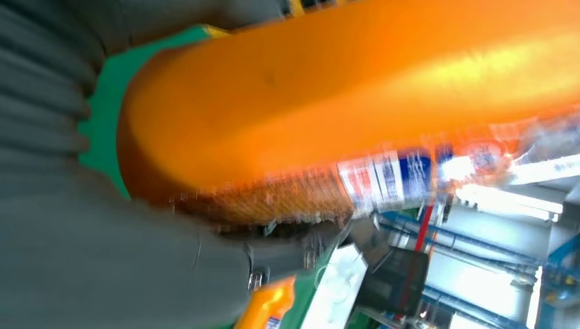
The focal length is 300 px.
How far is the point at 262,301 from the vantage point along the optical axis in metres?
0.500

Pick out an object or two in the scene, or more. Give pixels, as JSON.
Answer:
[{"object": "held bottle", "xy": [356, 103]}]
